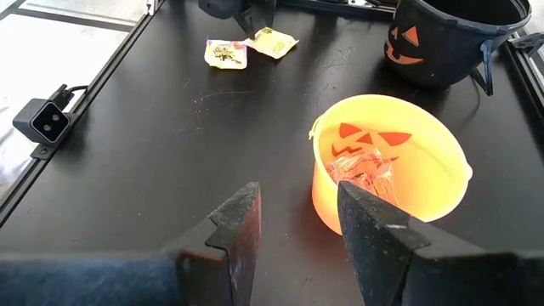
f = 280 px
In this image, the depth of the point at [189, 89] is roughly 448 millimeters.
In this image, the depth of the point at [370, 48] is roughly 531 millimeters.
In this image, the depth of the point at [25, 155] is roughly 369 millimeters.
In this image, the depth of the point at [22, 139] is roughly 366 millimeters.
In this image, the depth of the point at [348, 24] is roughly 572 millimeters.
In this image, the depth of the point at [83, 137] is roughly 387 millimeters.
